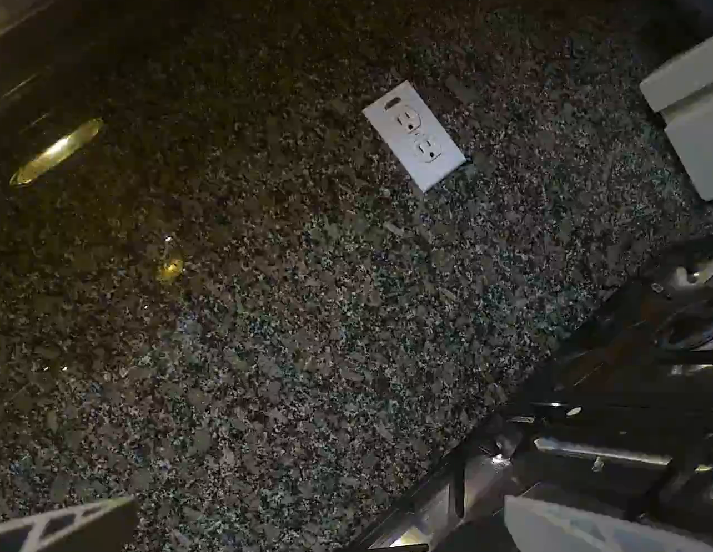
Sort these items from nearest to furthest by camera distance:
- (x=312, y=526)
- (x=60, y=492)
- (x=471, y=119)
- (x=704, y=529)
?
(x=704, y=529) < (x=60, y=492) < (x=312, y=526) < (x=471, y=119)

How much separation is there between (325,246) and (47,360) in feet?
0.98

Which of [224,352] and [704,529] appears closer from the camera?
[704,529]

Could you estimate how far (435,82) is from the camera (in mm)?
641

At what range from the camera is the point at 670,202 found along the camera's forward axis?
0.71 meters

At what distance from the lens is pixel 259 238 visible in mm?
556

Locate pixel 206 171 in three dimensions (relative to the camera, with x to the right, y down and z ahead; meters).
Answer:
(-0.151, -0.109, 0.552)

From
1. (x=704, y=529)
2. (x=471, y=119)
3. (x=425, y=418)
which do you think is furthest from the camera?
(x=471, y=119)

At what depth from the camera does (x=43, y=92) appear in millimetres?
512

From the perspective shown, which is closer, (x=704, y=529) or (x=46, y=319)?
(x=704, y=529)

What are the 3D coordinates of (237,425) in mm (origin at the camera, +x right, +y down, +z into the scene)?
(-117, 146, 519)

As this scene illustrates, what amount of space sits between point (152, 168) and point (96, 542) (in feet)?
1.66

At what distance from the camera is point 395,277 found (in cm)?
59.0

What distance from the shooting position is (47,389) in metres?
0.47

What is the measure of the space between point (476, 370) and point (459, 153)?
0.25 meters

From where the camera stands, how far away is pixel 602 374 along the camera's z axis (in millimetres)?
479

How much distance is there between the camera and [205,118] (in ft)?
1.84

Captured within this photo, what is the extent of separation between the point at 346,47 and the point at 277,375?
0.37m

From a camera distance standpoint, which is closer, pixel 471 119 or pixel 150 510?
pixel 150 510

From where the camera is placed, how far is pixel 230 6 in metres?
0.59

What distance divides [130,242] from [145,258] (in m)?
0.02

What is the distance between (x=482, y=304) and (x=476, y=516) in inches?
10.46

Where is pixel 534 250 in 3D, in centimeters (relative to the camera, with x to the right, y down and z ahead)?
(20.8, -3.2, 64.2)
